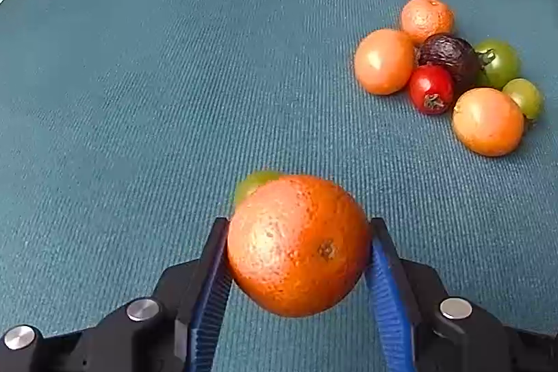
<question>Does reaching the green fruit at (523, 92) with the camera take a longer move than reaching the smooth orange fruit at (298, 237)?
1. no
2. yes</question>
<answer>2</answer>
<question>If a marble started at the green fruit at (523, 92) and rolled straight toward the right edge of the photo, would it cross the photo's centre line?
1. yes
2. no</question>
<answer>2</answer>
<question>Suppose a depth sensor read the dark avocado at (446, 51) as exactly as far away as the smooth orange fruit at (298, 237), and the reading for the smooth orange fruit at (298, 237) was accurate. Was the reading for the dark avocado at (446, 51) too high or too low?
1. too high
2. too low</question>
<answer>2</answer>
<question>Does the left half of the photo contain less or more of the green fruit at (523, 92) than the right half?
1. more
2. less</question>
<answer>2</answer>
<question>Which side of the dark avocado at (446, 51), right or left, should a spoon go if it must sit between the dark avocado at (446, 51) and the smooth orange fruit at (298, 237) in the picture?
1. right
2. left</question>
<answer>2</answer>
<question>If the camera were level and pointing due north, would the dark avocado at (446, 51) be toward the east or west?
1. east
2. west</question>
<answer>1</answer>
